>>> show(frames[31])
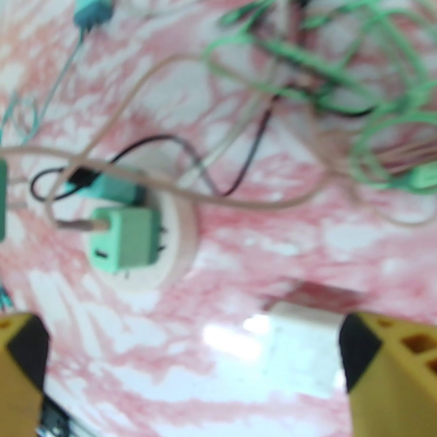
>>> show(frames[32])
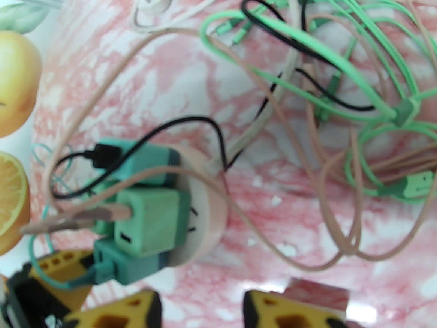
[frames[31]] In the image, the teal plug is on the left.
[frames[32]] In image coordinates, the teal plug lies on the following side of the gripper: left.
